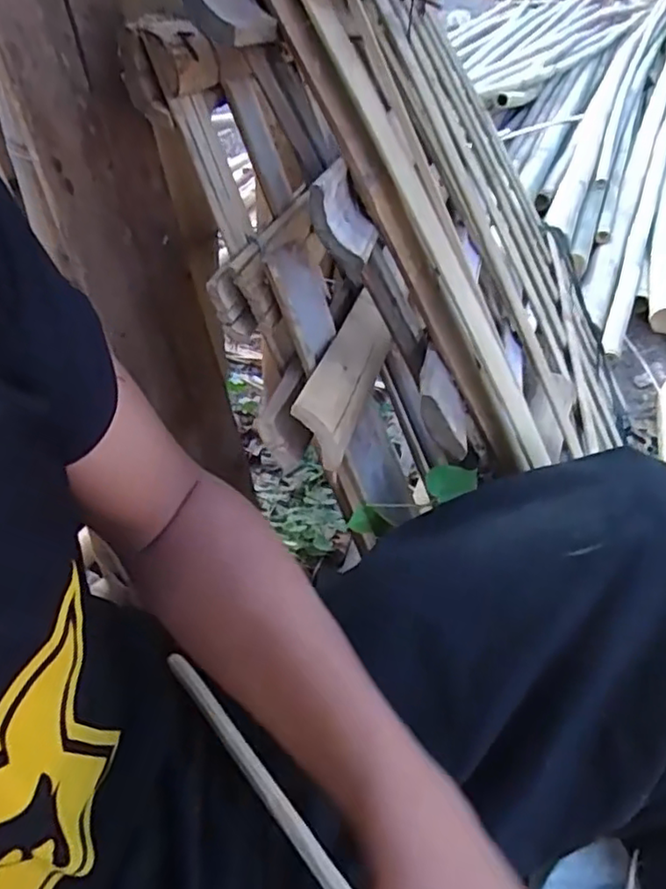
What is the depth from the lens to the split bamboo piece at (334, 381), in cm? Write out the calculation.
Edges: (365, 289), (331, 472)
Real span across the view ≈ 12.9 cm
Span in the image = √((365 - 331)² + (472 - 289)²) = 186 px
Focal length ≈ 640 px
Distance from the camera = focal length × real span / span in the image = 640 × 12.9 / 186 = 44.4 cm
